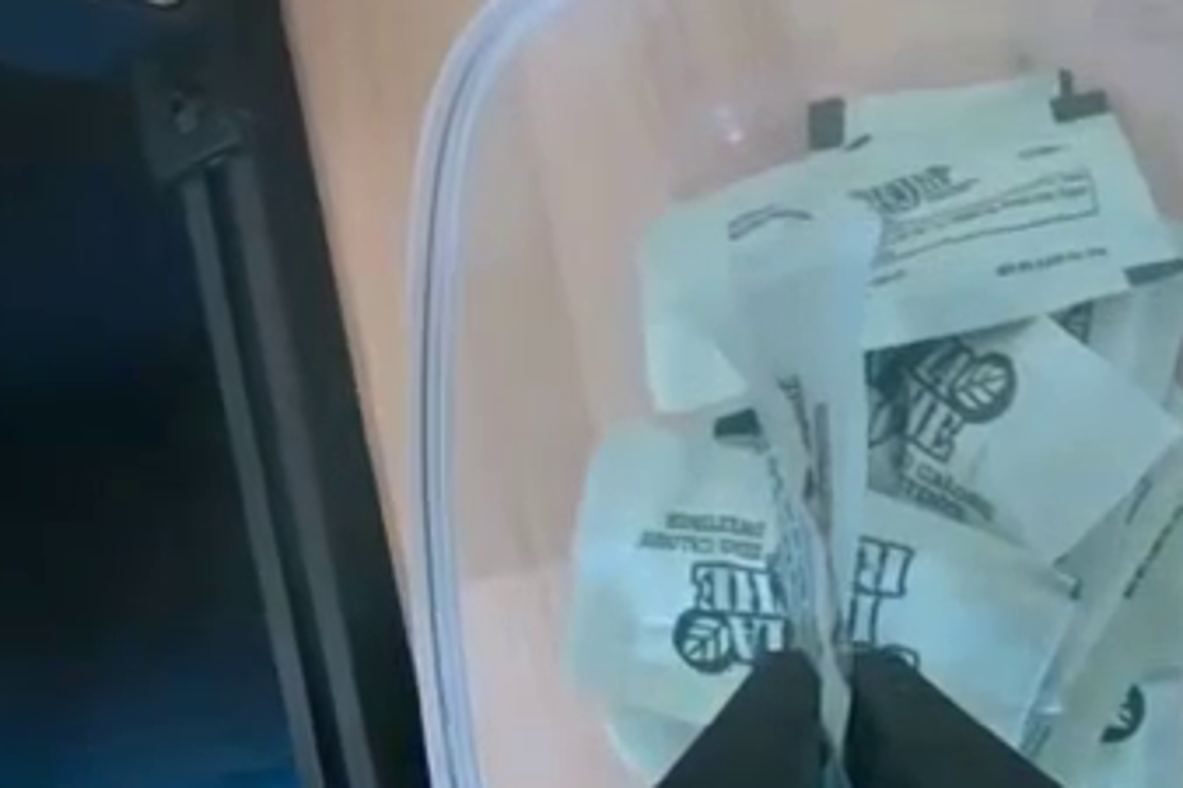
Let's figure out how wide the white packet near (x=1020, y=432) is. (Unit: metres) ~0.03 metres
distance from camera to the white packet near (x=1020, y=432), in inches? ~5 inches
